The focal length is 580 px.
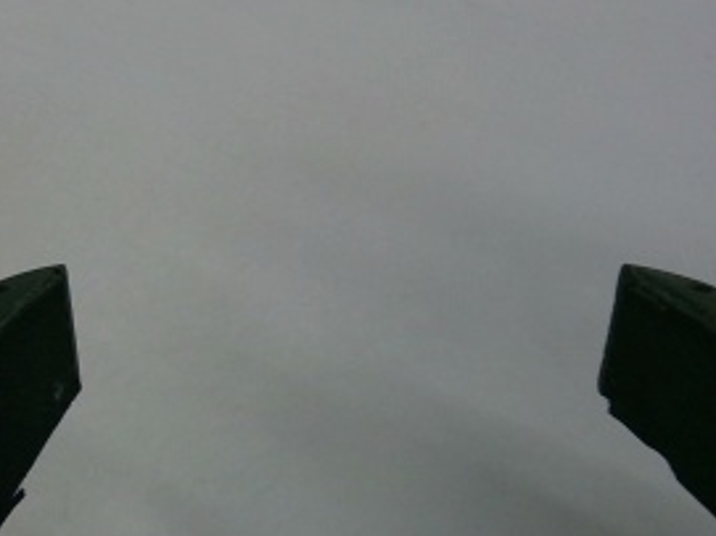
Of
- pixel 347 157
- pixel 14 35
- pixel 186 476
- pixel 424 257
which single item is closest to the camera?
pixel 186 476

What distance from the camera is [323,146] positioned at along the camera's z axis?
183 mm

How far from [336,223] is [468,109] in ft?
0.211

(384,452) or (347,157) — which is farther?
(347,157)

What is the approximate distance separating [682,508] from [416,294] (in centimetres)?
7.0

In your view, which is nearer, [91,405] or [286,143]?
[91,405]

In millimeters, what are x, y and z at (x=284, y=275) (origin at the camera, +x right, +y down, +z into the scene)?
(-20, 2, 154)

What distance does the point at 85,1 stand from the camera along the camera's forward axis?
9.28 inches

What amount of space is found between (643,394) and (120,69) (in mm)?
199

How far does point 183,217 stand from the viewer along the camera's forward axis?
165mm

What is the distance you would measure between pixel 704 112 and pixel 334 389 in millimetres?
149

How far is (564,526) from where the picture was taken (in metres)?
0.121

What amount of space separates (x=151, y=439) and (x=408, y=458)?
57 millimetres

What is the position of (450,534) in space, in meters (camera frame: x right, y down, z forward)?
(0.018, 0.053, 0.119)

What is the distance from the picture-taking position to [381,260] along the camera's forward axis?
0.517 feet

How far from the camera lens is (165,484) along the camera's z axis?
122 mm

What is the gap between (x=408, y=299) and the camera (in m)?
0.151

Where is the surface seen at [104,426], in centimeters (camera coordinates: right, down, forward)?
(-5.9, 3.7, 12.9)

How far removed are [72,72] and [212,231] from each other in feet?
0.337

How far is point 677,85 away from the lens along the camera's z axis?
7.89 inches

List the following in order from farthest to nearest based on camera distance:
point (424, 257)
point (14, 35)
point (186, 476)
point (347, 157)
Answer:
point (14, 35)
point (347, 157)
point (424, 257)
point (186, 476)

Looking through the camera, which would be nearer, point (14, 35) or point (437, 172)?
point (437, 172)

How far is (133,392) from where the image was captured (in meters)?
0.134
